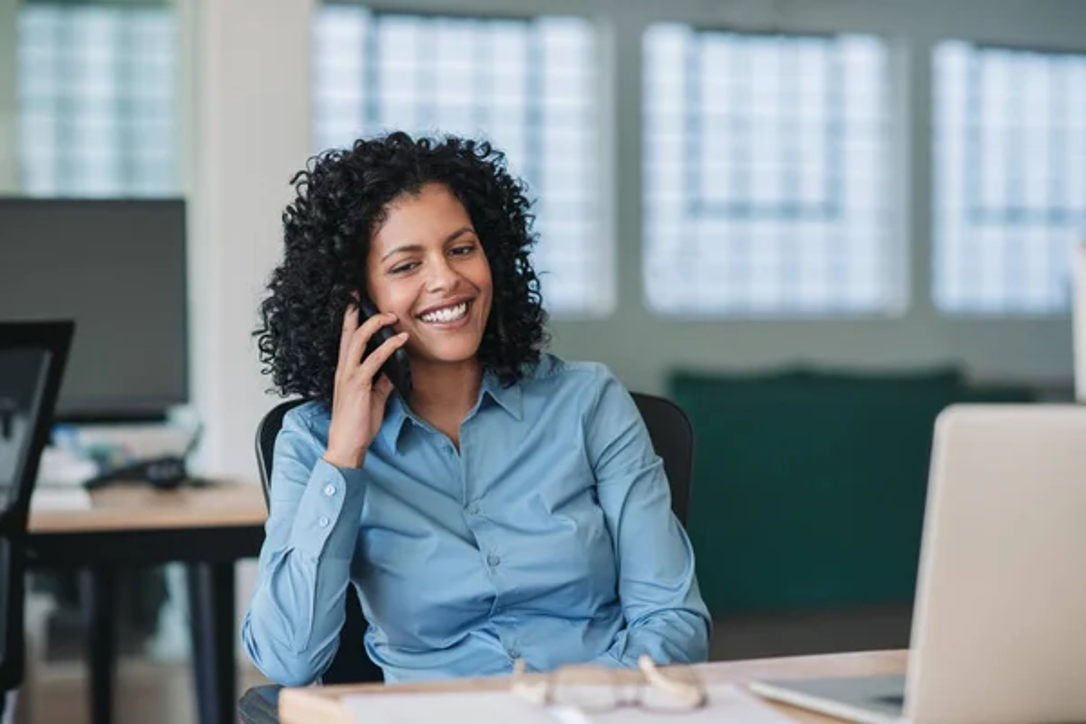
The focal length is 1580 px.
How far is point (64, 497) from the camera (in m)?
2.965
